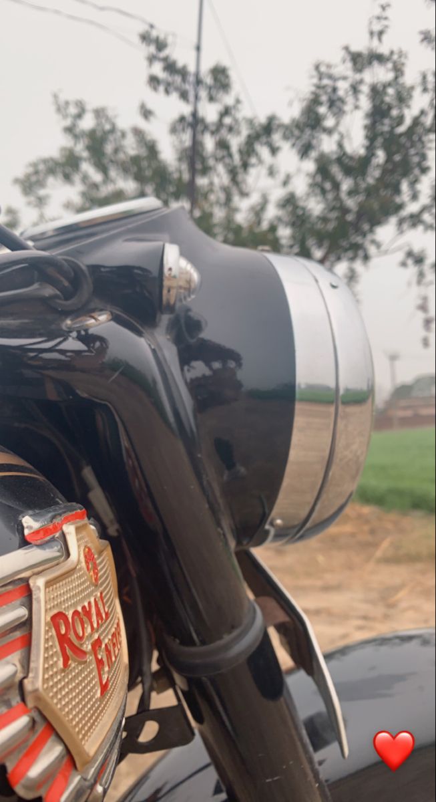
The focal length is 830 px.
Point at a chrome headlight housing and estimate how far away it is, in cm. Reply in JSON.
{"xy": [322, 401], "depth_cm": 54.9}
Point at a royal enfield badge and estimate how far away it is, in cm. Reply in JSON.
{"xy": [79, 645], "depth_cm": 41.2}
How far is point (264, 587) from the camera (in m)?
0.62
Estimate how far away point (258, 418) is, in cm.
53.9
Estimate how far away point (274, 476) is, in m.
0.55
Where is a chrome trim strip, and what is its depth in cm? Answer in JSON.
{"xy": [307, 648], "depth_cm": 58.0}
